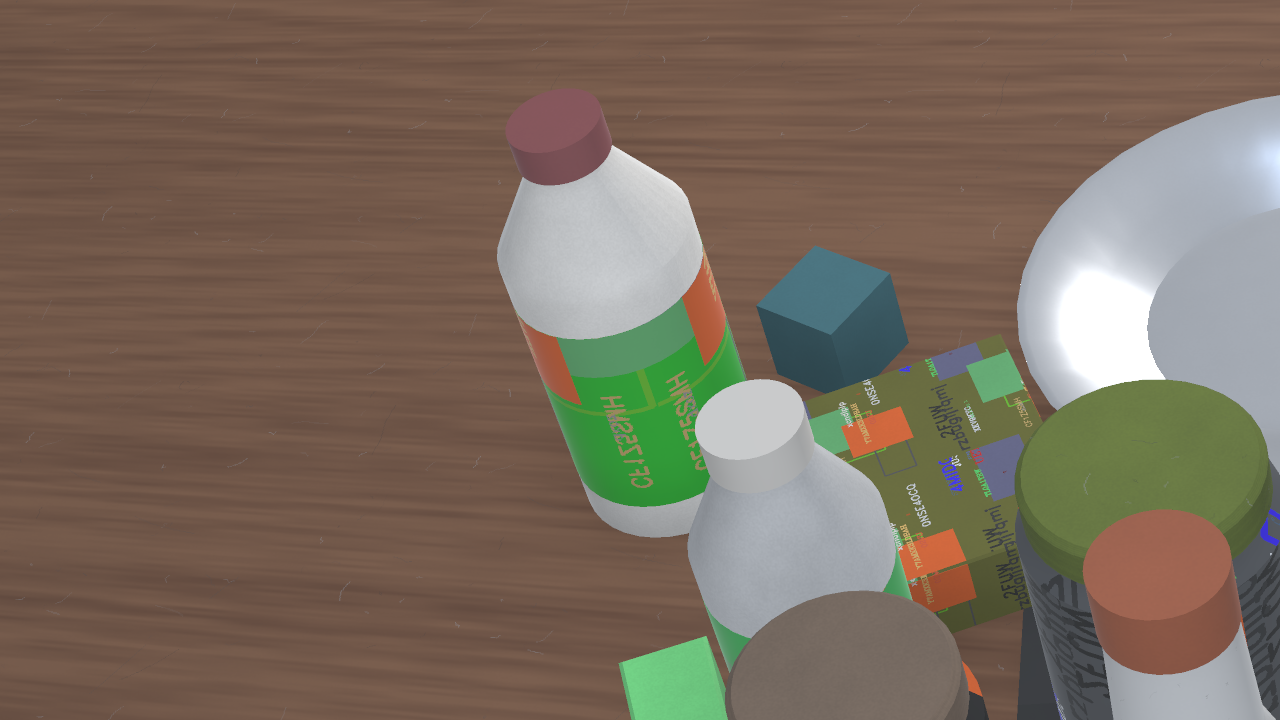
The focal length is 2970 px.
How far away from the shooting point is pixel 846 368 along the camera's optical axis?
38.95 inches

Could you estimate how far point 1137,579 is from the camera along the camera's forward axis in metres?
0.600

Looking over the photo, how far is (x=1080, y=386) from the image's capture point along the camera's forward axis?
37.41 inches

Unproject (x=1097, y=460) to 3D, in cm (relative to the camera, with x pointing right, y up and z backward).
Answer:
(12.0, -2.6, -78.2)

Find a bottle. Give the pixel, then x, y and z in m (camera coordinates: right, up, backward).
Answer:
(615,312), at (-0.007, 0.015, -0.908)

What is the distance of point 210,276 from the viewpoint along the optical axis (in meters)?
1.139

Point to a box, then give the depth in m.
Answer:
[943,472], 0.920 m

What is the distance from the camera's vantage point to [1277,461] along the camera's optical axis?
0.909 meters

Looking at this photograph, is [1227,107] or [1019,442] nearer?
[1019,442]

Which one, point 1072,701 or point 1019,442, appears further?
point 1019,442

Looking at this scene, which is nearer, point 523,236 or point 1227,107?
point 523,236

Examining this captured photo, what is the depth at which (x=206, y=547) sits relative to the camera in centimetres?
102.9

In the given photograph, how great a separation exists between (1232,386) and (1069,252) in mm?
79

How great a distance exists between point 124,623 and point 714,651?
0.702 ft

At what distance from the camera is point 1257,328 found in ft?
3.166

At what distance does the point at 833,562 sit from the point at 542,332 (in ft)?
0.528

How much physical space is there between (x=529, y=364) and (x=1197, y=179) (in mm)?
242

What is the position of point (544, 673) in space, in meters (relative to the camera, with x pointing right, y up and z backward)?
(-0.030, -0.100, -0.946)

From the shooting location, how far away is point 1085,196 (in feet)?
3.315
